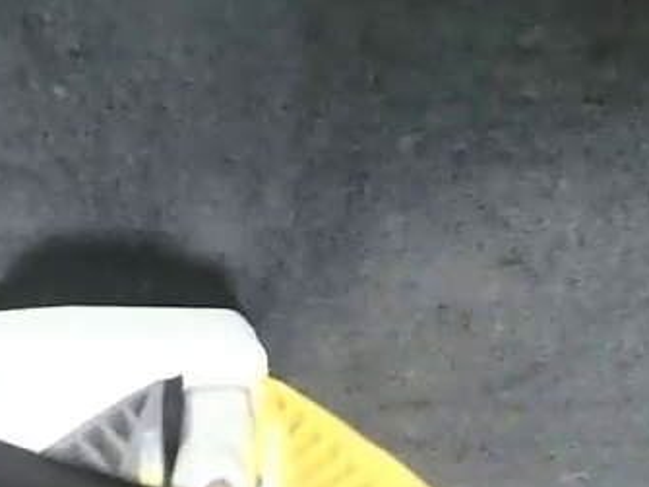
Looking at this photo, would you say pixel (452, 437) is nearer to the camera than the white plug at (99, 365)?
no
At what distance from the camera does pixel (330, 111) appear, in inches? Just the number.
5.0
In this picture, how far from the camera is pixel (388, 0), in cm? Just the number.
12.3
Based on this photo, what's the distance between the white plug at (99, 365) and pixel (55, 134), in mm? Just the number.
35
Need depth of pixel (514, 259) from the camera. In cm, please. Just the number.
14.1
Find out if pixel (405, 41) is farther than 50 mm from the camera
yes
